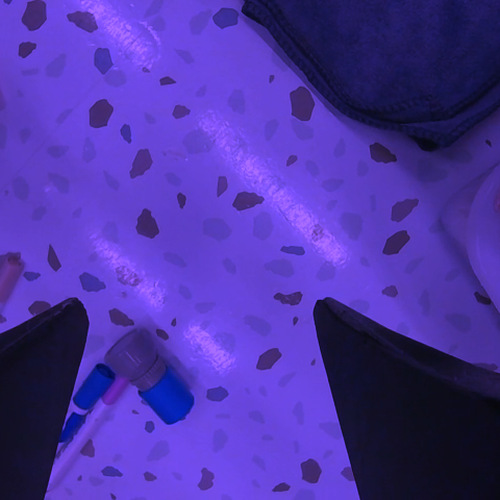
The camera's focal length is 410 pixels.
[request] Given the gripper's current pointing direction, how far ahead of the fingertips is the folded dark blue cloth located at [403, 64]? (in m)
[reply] 0.167 m
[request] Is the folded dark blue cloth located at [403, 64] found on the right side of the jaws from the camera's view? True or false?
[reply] true
